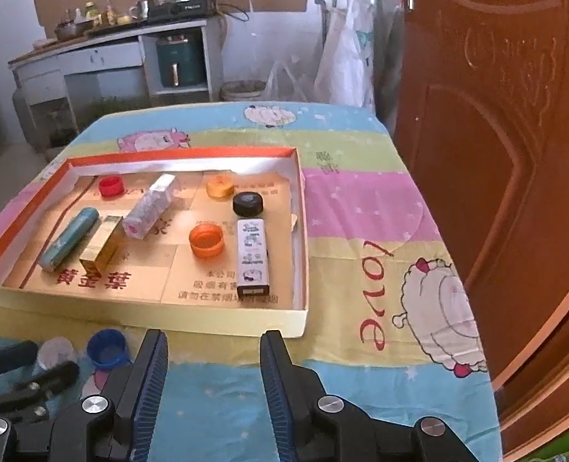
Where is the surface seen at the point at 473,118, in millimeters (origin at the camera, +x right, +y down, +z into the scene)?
(406, -233, 610)

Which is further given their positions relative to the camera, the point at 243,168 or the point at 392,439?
the point at 243,168

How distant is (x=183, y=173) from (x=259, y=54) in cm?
178.4

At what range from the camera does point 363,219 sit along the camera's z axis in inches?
13.45

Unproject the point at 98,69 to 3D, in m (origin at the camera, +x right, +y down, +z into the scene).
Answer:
(-0.923, -0.873, 1.442)

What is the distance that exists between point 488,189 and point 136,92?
1.908m

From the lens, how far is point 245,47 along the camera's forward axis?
6.005ft

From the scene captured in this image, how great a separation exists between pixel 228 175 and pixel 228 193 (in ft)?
0.130

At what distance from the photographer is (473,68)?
570mm

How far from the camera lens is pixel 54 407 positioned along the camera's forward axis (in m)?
0.168

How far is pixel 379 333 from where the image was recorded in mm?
238

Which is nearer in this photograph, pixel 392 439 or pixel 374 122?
pixel 392 439

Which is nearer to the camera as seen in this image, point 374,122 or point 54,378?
point 54,378

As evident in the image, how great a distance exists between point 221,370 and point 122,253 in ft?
0.494

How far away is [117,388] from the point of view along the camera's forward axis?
7.7 centimetres

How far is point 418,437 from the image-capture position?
66mm

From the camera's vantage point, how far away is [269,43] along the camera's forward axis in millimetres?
1835

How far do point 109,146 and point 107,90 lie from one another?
170.2 centimetres

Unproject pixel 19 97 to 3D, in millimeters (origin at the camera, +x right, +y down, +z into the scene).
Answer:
(-1696, -948, 1635)

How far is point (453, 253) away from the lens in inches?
28.76

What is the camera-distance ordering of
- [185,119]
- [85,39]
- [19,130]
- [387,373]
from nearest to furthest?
[387,373]
[185,119]
[85,39]
[19,130]

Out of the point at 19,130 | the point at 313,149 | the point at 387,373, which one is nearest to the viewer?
the point at 387,373

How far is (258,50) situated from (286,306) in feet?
6.466
